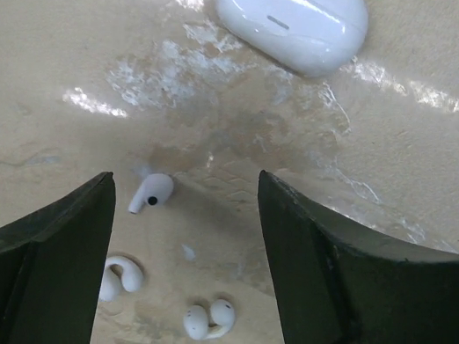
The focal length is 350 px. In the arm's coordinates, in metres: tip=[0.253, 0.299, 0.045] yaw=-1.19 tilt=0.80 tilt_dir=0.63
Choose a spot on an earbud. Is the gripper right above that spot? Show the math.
Earbud: pixel (156, 189)
Where the gripper would land: (201, 165)
Gap right in the picture ≈ -0.025 m
Gap up in the picture ≈ -0.014 m
Picture right, in the arm's axes = (cos(yaw), sin(yaw)) = (cos(-1.19), sin(-1.19)) = (0.372, -0.928)
Picture up, in the arm's axes = (-sin(yaw), cos(yaw)) = (0.928, 0.372)
Move = gap right × picture right + gap up × picture up = -0.025 × (0.372, -0.928) + (-0.014) × (0.928, 0.372) = (-0.022, 0.018) m
New position = tip + move = (0.253, 0.299) + (-0.022, 0.018) = (0.231, 0.317) m
Distance to move = √((-0.022)² + 0.018²) = 0.028 m
Lined up (within 0.02 m)? 0.028 ≥ 0.02, so no
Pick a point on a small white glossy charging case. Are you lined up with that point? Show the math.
Small white glossy charging case: pixel (279, 1)
Where the gripper would land: (201, 165)
Gap right in the picture ≈ 0.037 m
Gap up in the picture ≈ 0.074 m
Picture right, in the arm's axes = (cos(yaw), sin(yaw)) = (cos(-1.19), sin(-1.19)) = (0.372, -0.928)
Picture up, in the arm's axes = (-sin(yaw), cos(yaw)) = (0.928, 0.372)
Move = gap right × picture right + gap up × picture up = 0.037 × (0.372, -0.928) + 0.074 × (0.928, 0.372) = (0.082, -0.007) m
New position = tip + move = (0.253, 0.299) + (0.082, -0.007) = (0.335, 0.292) m
Distance to move = √(0.082² + (-0.007)²) = 0.082 m
Lined up (within 0.02 m)? 0.082 ≥ 0.02, so no
